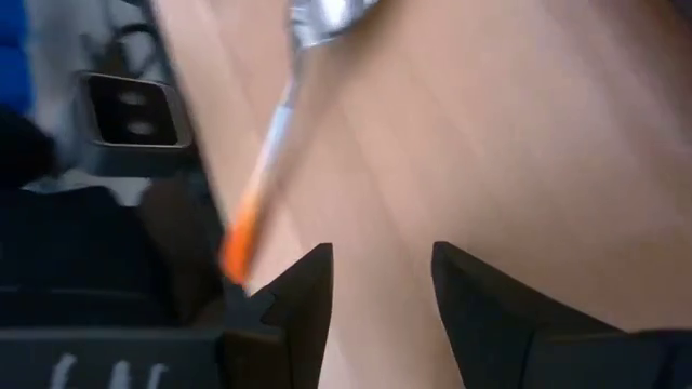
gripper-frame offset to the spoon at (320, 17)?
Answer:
2.1cm to the left, then 7.3cm up, then 5.0cm forward
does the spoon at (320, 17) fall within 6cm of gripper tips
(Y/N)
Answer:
N
